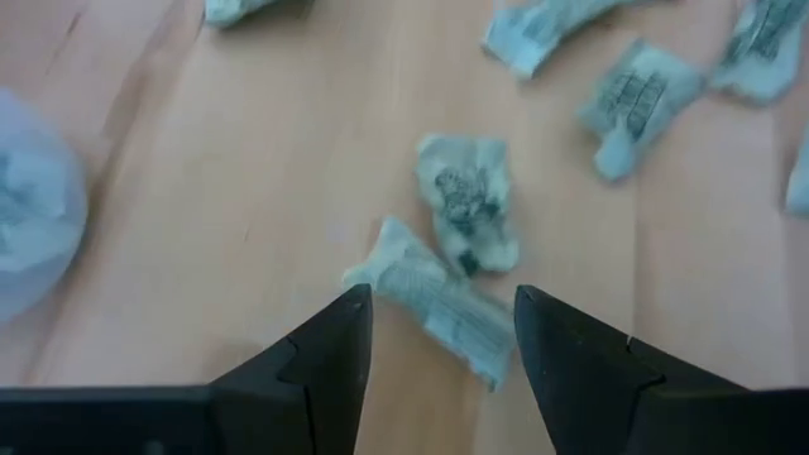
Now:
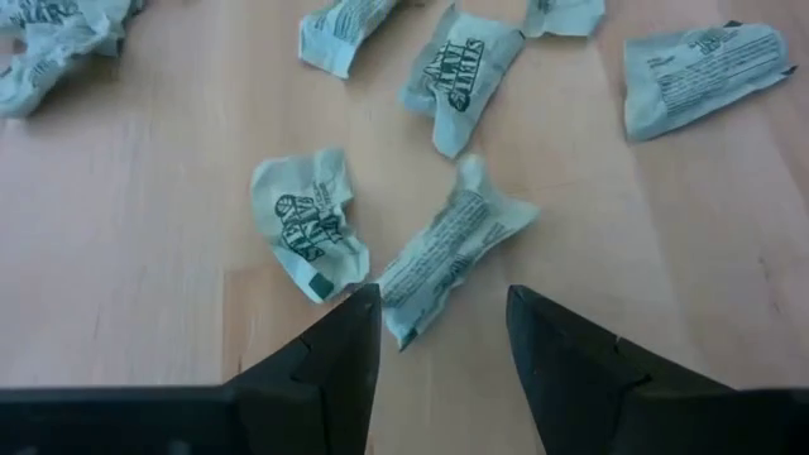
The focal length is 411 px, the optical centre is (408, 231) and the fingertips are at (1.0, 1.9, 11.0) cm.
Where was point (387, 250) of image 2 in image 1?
[532, 248]
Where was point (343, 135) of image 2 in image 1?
[508, 130]
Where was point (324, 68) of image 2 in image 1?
[503, 60]
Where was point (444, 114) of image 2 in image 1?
[618, 139]
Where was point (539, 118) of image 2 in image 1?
[699, 166]
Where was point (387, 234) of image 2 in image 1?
[533, 232]
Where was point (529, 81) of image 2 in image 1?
[699, 128]
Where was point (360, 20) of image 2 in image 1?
[555, 26]
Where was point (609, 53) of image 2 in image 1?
[784, 124]
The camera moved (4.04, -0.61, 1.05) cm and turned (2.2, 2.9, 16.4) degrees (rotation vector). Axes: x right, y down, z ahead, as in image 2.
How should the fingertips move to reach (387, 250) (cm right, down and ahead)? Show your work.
Same point in image 1: (532, 248)
Lens distortion: small
With the camera's turn undone = (532, 248) rotated by (-2.2, -2.9, -16.4) degrees = (512, 231)
Shift in x = 512 - 387 = 125 px
Pixels from centre = 512 - 408 = 104 px
Depth = (focal length * move right - pixels from centre * move ahead) / shift = (411 * 4.04 - 104 * 1.05) / 125 = (1660.44 - 109.2) / 125 = 1551.24 / 125 = 12.4 cm
Right of the camera = (x - centre x) * depth / focal length = (387 - 408) * 12.4 / 411 = -0.6 cm
Down from the camera = (y - centre y) * depth / focal length = (250 - 231) * 12.4 / 411 = 0.6 cm
From the fingertips = (right, down, depth) - fingertips = (-0.6, 0.6, 12.4) - (1.0, 1.9, 11.0) = (-1.6, -1.3, 1.4) cm
Between the fingers? no
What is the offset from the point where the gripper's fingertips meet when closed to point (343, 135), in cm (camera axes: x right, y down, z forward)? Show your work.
Same point in image 1: (508, 130)
Lens distortion: small
With the camera's turn undone = (508, 130) rotated by (-2.2, -2.9, -16.4) degrees = (456, 127)
Shift in x = 456 - 343 = 113 px
Pixels from centre = 456 - 408 = 48 px
Depth = (focal length * move right - pixels from centre * move ahead) / shift = (411 * 4.04 - 48 * 1.05) / 113 = (1660.44 - 50.4) / 113 = 1610.04 / 113 = 14.2 cm
Right of the camera = (x - centre x) * depth / focal length = (343 - 408) * 14.2 / 411 = -2.2 cm
Down from the camera = (y - centre y) * depth / focal length = (135 - 231) * 14.2 / 411 = -3.3 cm
From the fingertips = (right, down, depth) - fingertips = (-2.2, -3.3, 14.2) - (1.0, 1.9, 11.0) = (-3.2, -5.2, 3.2) cm
Between the fingers? no
